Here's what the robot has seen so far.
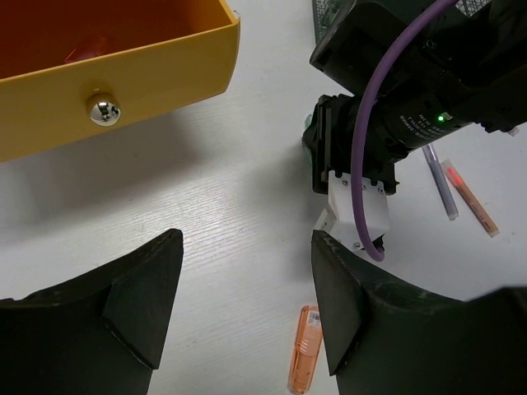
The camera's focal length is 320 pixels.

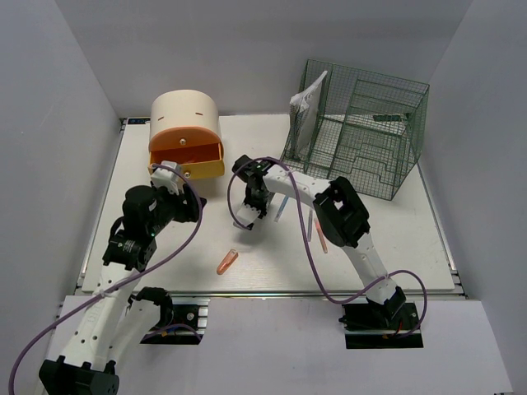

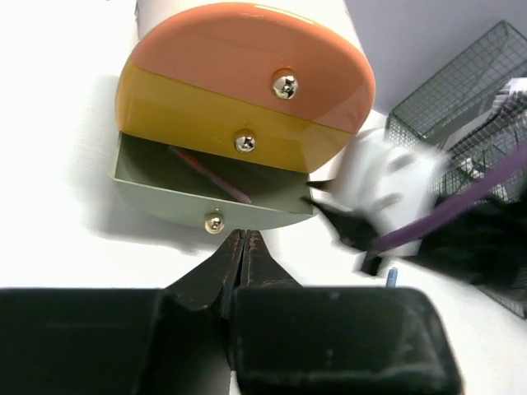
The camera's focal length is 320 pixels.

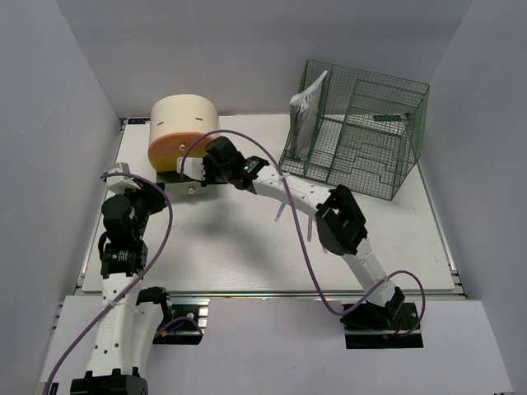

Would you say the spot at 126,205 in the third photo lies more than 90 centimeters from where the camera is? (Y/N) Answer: N
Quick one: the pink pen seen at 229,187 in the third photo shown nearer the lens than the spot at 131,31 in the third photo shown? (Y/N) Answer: Y
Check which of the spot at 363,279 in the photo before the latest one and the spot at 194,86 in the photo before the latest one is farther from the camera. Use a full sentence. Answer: Of the spot at 363,279 in the photo before the latest one and the spot at 194,86 in the photo before the latest one, the more distant from the viewpoint is the spot at 363,279 in the photo before the latest one.
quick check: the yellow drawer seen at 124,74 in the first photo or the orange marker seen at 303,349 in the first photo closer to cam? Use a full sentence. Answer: Of the orange marker seen at 303,349 in the first photo and the yellow drawer seen at 124,74 in the first photo, the one nearer the lens is the yellow drawer.
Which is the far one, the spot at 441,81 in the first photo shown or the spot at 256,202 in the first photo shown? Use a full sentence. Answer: Given the spot at 441,81 in the first photo shown and the spot at 256,202 in the first photo shown, the farther one from the lens is the spot at 256,202 in the first photo shown.
